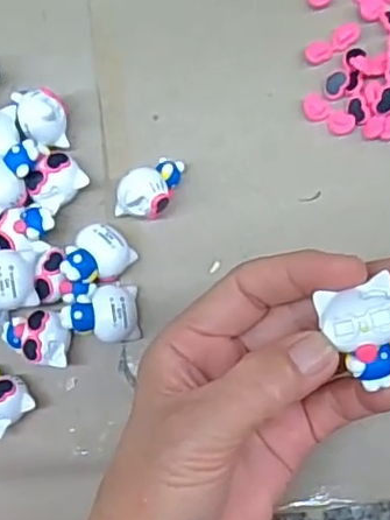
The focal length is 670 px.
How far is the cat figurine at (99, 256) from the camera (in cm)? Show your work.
Edges: (63, 253), (137, 254)
Actual size ≈ 3.4 cm
Size in pixels = sqrt((137 - 63)^2 + (254 - 253)^2) = 74 px
Distance = focal length * actual size / size in pixels = 670 * 3.4 / 74 = 30.8 cm
